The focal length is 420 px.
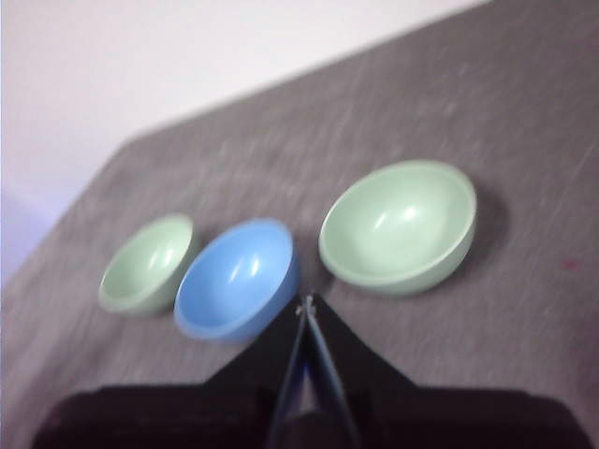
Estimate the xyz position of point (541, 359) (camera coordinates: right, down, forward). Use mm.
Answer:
(157, 92, 284)

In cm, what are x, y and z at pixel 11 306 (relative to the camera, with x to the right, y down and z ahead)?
(-52.1, 14.7, 74.7)

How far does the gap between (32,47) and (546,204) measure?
1033mm

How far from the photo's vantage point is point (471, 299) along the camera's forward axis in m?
0.336

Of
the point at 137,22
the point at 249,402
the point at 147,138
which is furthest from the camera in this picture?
the point at 147,138

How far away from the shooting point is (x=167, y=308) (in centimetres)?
52.3

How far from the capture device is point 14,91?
39.95 inches

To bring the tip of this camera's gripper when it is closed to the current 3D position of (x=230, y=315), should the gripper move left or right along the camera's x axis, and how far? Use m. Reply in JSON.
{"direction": "left", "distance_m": 0.080}

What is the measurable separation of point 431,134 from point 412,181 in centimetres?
12.7

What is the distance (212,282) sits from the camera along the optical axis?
467mm

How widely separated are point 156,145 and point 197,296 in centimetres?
61.2

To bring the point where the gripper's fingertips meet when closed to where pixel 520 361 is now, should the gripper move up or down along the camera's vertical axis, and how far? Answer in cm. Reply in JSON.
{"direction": "down", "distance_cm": 6.9}

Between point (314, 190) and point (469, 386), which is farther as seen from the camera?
point (314, 190)

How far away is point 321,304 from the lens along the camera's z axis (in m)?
0.121

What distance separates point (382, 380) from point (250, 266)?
0.403 metres

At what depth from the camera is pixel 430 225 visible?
0.396 meters

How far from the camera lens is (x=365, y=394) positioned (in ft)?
0.215

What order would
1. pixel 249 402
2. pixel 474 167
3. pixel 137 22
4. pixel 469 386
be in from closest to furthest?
pixel 249 402
pixel 469 386
pixel 474 167
pixel 137 22

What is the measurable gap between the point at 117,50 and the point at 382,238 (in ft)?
2.498

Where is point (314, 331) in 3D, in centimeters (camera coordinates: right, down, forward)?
(0.2, 2.7, 10.5)

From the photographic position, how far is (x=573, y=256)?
1.049ft

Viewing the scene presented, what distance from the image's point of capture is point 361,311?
381 millimetres

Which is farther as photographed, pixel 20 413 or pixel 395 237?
pixel 20 413

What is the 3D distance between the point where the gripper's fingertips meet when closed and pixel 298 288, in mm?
283

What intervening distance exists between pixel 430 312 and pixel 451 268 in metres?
0.044

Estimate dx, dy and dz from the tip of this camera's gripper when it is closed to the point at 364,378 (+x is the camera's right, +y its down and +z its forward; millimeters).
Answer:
(11, 4, -51)

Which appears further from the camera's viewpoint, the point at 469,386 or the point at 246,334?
the point at 246,334
